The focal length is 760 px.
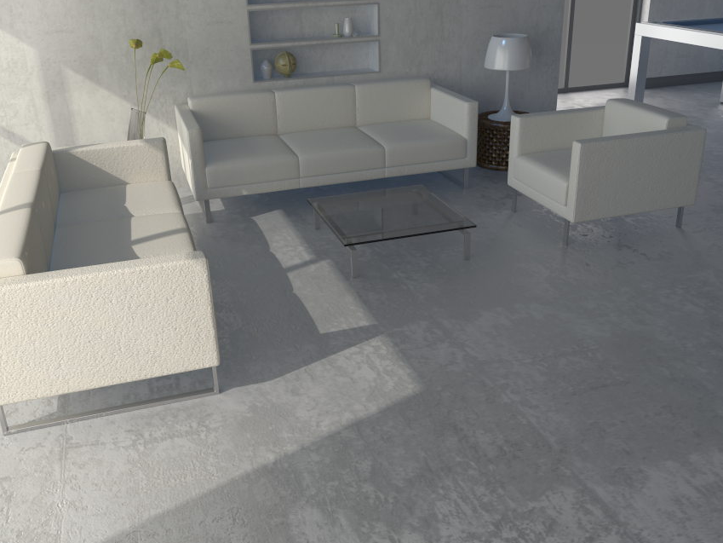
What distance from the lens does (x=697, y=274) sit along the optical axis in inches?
150

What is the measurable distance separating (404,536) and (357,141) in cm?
317

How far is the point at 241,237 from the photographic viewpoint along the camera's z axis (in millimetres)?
4444

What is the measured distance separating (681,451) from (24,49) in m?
4.36

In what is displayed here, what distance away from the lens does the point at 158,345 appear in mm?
2710

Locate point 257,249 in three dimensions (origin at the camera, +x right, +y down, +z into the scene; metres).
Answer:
(-0.59, -0.13, 4.27)

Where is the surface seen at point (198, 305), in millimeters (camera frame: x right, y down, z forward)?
(-580, 121, 2700)

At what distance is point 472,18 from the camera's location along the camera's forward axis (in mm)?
5557

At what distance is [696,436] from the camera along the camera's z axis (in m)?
2.59

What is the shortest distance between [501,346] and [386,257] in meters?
1.10

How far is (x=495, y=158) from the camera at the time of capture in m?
5.67

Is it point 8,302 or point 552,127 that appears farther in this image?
point 552,127

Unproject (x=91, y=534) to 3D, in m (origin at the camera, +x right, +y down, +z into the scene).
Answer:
(-0.80, 0.78, 2.25)

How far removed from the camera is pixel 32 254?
106 inches

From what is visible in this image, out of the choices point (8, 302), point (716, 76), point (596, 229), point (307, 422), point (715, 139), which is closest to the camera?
point (8, 302)

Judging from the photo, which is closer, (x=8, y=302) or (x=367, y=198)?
(x=8, y=302)

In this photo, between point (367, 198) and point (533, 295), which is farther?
point (367, 198)

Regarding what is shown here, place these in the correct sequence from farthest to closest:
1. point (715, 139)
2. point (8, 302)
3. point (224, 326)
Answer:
point (715, 139), point (224, 326), point (8, 302)

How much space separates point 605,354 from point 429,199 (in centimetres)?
161

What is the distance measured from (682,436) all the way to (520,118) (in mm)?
2387

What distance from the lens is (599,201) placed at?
4.06 m

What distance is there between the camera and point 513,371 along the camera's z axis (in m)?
3.01

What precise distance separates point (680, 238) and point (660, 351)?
1359 millimetres
